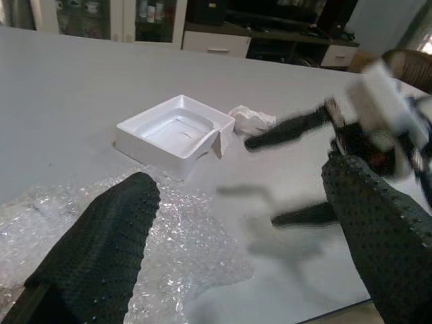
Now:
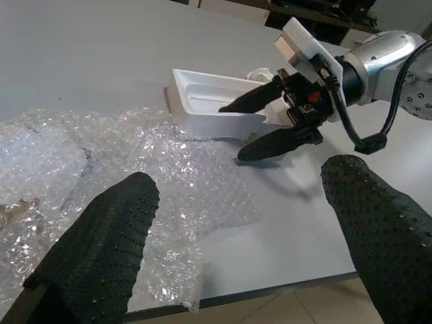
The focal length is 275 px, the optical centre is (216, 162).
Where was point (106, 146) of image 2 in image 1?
hidden
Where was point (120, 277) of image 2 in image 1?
on the gripper
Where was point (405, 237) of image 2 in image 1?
on the gripper
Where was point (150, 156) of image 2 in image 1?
hidden
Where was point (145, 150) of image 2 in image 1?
hidden
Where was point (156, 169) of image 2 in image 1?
hidden
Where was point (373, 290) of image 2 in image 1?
on the gripper
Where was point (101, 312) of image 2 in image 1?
on the gripper
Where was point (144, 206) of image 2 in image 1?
on the gripper
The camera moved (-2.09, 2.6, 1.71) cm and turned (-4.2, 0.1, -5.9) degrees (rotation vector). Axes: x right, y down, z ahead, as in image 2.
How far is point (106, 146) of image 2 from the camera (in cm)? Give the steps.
Match in image 1: hidden, so can't triangulate
Depth ≈ 22.1 cm
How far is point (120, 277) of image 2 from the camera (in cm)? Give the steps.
Match in image 1: it moves with the camera, so can't triangulate
Depth ≈ 6.9 cm
